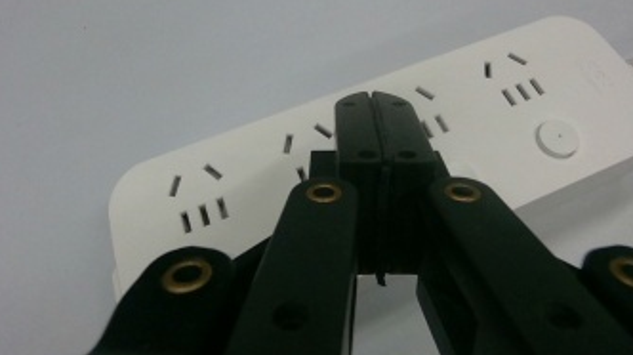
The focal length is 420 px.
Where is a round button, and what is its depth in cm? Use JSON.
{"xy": [555, 138], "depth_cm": 15.0}
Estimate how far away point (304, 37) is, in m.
0.216
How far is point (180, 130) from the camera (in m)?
0.193
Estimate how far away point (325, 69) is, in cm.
20.7
